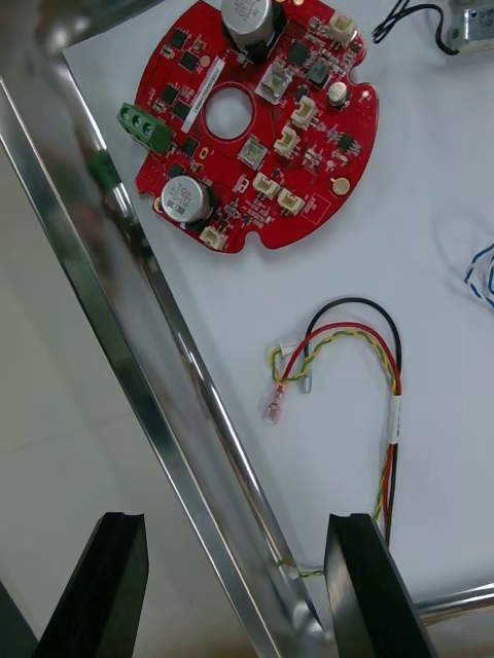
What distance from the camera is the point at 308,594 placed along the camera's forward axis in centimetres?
21.3

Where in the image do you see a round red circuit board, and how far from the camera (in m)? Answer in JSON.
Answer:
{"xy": [258, 124], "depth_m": 0.146}

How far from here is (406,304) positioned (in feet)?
0.555

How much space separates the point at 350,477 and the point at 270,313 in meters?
0.090

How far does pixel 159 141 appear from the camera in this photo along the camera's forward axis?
14.9 cm

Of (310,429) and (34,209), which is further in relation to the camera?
(310,429)

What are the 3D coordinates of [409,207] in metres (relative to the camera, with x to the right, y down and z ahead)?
(0.067, -0.048, 0.159)

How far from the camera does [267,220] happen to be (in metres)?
0.152

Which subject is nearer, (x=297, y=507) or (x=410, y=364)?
(x=410, y=364)

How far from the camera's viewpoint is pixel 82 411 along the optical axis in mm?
199

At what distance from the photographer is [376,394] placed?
18.1cm

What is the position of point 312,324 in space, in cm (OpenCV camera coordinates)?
(3.1, -0.2, 17.3)

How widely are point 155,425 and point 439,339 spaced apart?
123mm

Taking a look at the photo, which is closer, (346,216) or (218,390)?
(346,216)

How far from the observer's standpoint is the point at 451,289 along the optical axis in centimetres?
16.6

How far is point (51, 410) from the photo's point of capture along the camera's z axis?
200 mm

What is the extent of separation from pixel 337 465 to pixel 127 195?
0.153m

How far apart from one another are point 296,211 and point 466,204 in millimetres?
69
